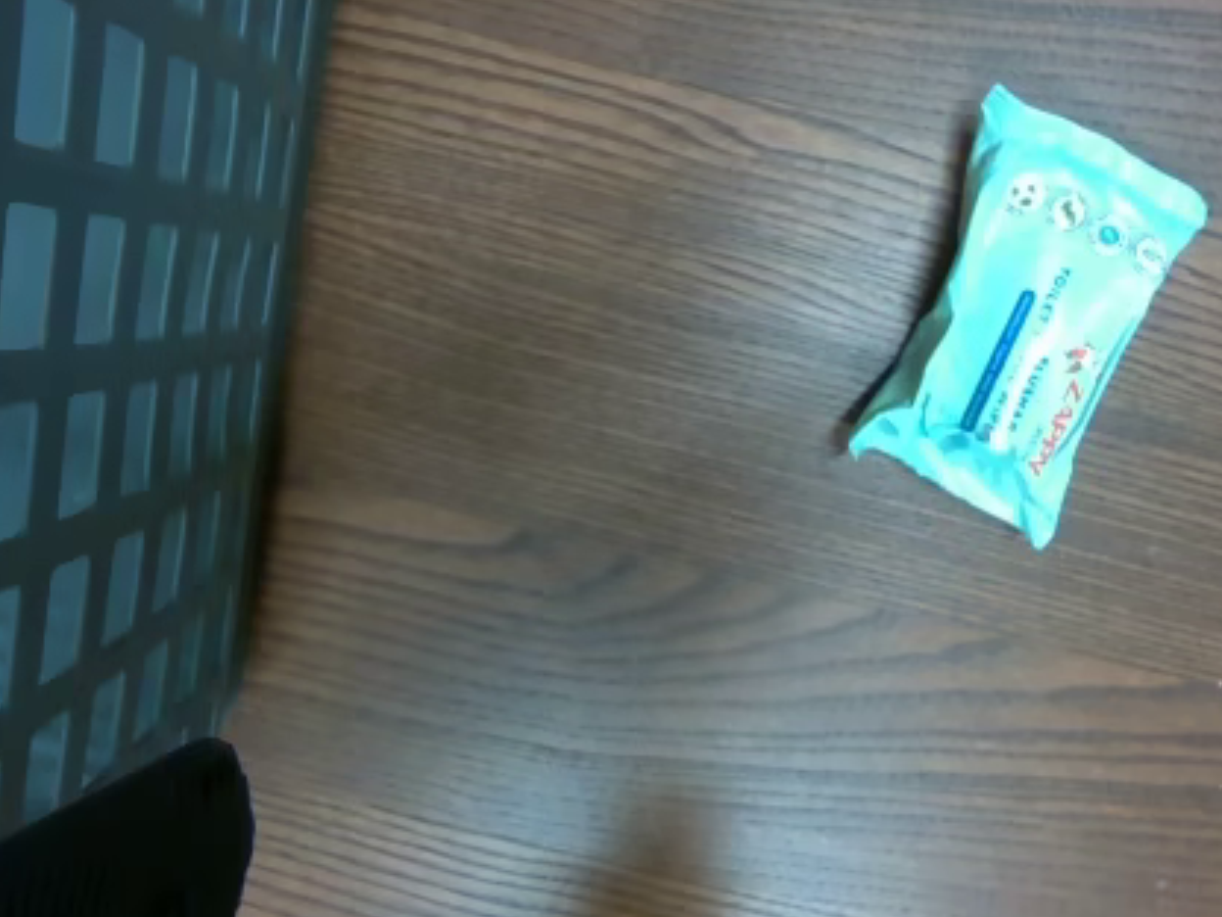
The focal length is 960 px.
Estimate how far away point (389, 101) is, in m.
0.324
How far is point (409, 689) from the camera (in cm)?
35.7
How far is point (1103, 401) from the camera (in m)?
0.340
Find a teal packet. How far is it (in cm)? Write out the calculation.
Position in the image: (1079, 221)
Opposite edges: (938, 484), (1106, 138)
Apparent size = √((1106 − 938)² + (484 − 138)²) = 385 px
True size ≈ 12.4 cm
Depth = focal length × true size / apparent size = 960 × 12.4 / 385 = 30.9 cm
